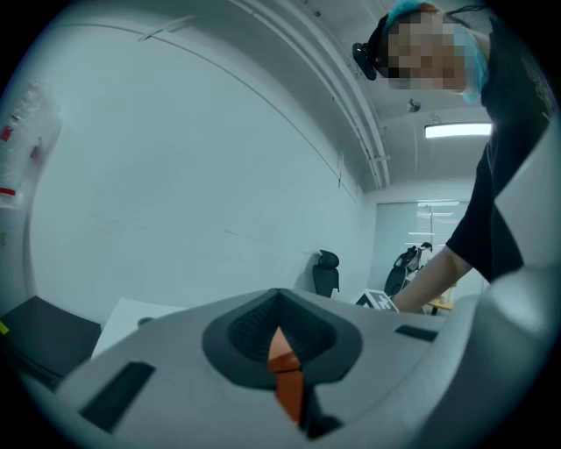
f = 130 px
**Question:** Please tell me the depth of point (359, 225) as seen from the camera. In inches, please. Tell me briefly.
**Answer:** The range from the camera to point (359, 225) is 92.1 inches.

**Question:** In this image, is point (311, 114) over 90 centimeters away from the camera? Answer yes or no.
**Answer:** Yes.

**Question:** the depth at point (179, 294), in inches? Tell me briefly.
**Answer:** Point (179, 294) is at a depth of 20.5 inches.

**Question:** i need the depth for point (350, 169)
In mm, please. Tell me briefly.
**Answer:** The distance between the lens and point (350, 169) is 2091 millimeters.

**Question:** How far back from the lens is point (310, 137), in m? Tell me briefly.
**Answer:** In camera coordinates, point (310, 137) has a depth of 1.277 meters.

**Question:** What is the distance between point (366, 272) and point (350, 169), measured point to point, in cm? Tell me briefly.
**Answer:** Point (350, 169) lies at a distance from point (366, 272) of about 190.0 centimeters.

